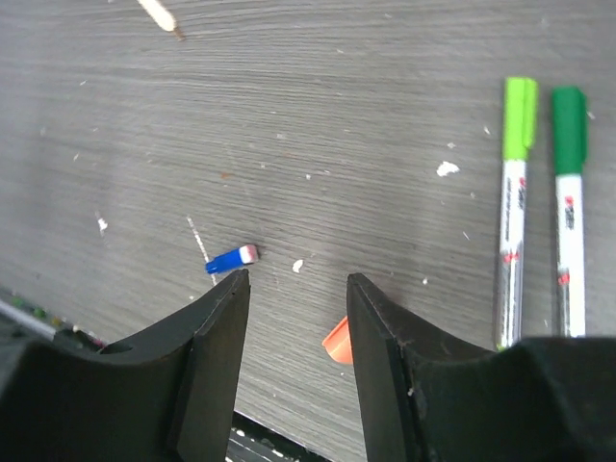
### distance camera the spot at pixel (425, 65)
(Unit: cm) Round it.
Roughly 21 cm

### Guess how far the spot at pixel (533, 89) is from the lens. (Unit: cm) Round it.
Roughly 18 cm

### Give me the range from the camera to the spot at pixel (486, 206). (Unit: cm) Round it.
Roughly 20 cm

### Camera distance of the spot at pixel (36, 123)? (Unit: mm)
Roughly 362 mm

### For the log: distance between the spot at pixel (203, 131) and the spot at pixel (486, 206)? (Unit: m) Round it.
Roughly 0.20 m

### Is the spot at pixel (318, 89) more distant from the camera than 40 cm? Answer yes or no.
No

